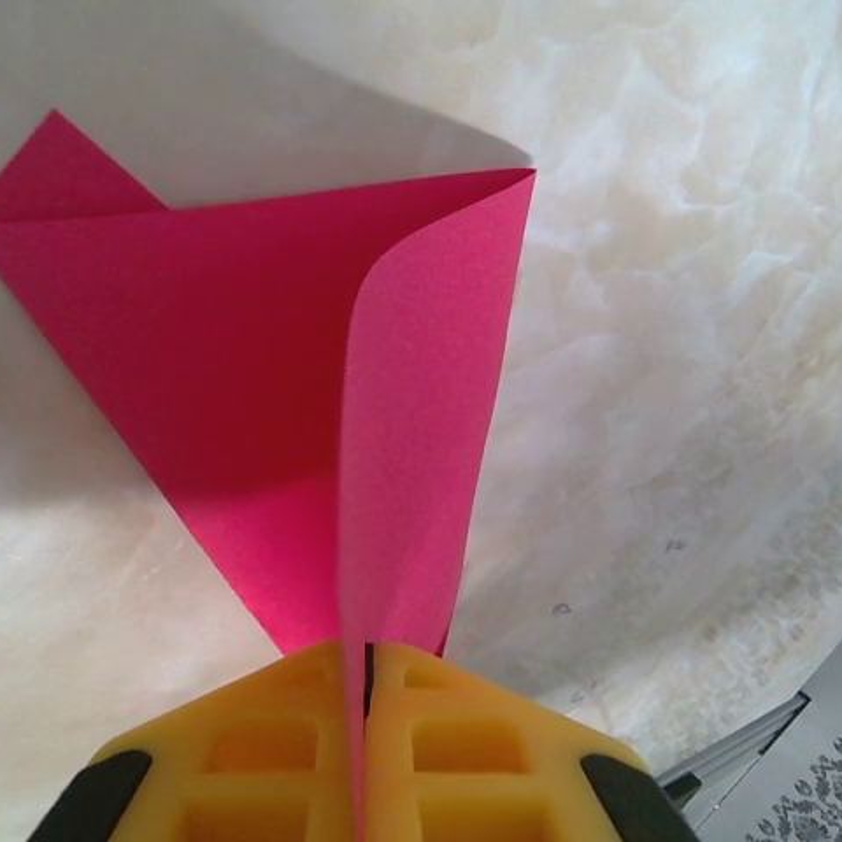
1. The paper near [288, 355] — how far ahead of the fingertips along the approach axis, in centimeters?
2.2 cm.
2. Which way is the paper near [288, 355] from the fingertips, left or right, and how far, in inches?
0.4 in to the left.
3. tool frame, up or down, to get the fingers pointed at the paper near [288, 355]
Up.
